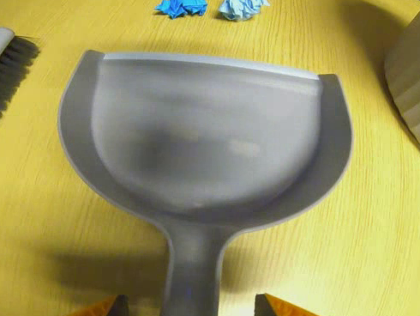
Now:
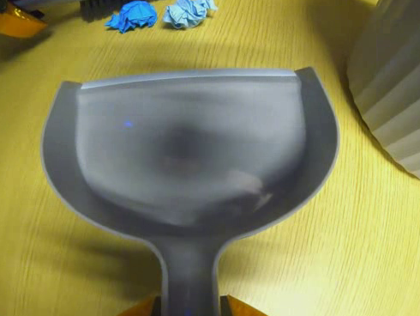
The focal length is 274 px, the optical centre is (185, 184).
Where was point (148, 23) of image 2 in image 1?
[200, 11]
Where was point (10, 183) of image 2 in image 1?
[50, 172]
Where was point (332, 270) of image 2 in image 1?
[387, 251]
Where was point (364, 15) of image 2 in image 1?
[393, 24]
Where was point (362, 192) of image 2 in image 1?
[405, 181]
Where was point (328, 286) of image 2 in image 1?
[385, 266]
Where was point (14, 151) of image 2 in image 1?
[53, 136]
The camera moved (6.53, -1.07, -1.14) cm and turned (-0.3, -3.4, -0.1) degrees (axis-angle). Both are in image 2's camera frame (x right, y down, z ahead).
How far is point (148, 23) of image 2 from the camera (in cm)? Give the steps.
Match in image 1: (200, 11)
Lens distortion: too large to triangulate
Depth ≈ 23.6 cm
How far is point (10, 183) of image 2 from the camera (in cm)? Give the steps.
Match in image 1: (50, 172)
Lens distortion: too large to triangulate
Depth ≈ 21.3 cm
